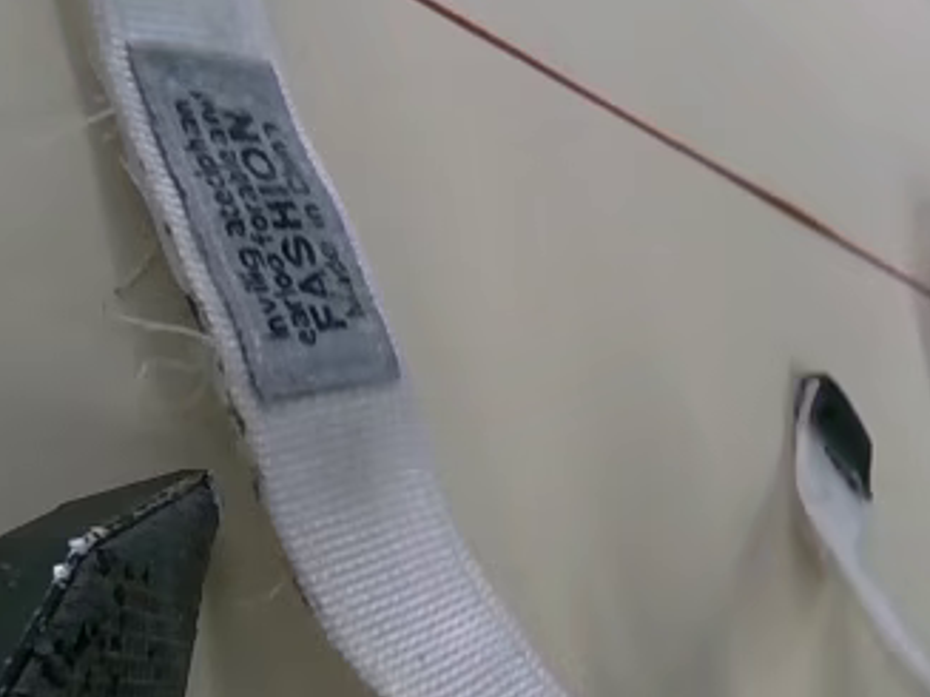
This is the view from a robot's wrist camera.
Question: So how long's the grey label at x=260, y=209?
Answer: 0.038 metres

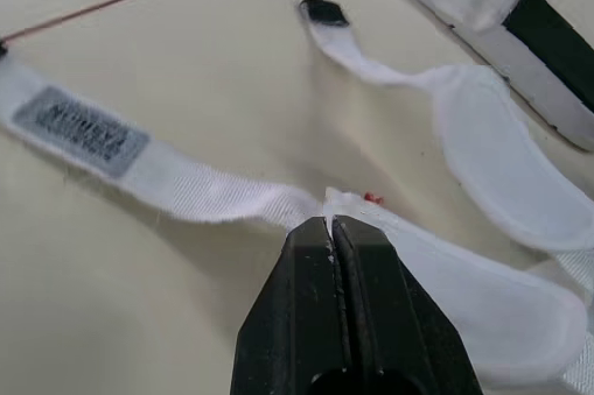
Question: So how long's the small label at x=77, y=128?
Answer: 0.039 metres

